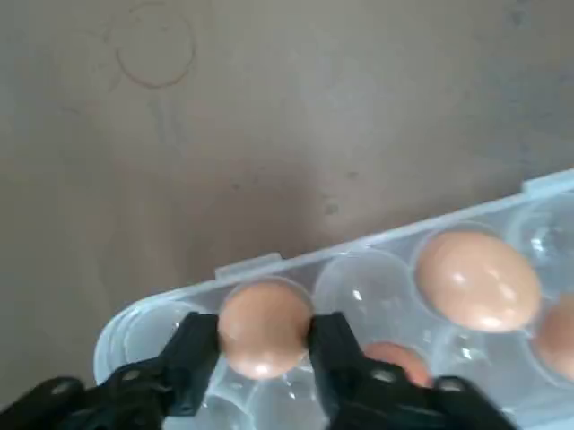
| distance camera to the egg at (265, 326) | 0.122 m |
| which nearer pixel (175, 140) vs pixel (160, 298) | pixel (160, 298) |
| viewer distance to pixel (151, 348) | 0.175 m |
